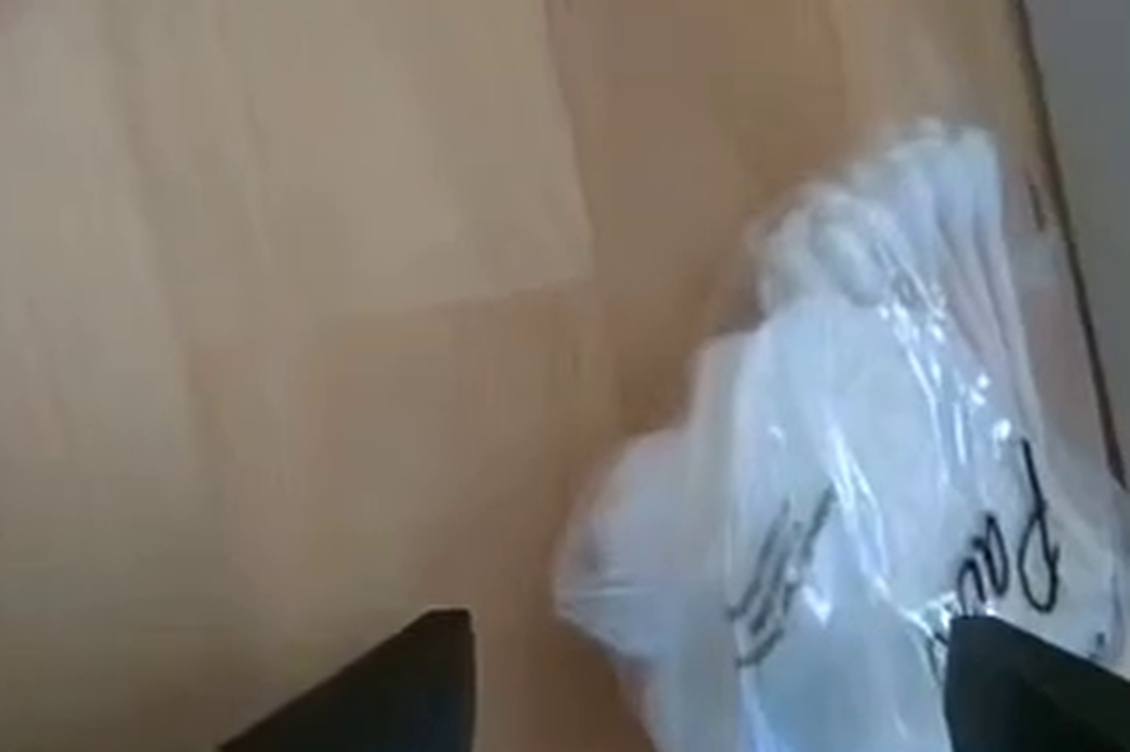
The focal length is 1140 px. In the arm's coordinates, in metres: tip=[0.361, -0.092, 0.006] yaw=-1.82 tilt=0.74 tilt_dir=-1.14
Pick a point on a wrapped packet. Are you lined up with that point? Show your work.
Wrapped packet: at (851, 620)
Going straight down, the gripper lands at: (631, 657)
Offset right in the picture ~ 0.027 m
Offset up in the picture ~ 0.004 m
Picture right, in the arm's axes = (cos(yaw), sin(yaw)) = (cos(-1.82), sin(-1.82)) = (-0.247, -0.969)
Picture up, in the arm's axes = (-sin(yaw), cos(yaw)) = (0.969, -0.247)
Move = offset right * picture right + offset up * picture up = 0.027 * (-0.247, -0.969) + 0.004 * (0.969, -0.247) = (-0.003, -0.027) m
Goal = tip + move = (0.361, -0.092) + (-0.003, -0.027) = (0.358, -0.119) m
Length of the move = sqrt((-0.003)**2 + (-0.027)**2) = 0.027 m
Lined up (within 0.02 m)? 0.027 >= 0.02, so no
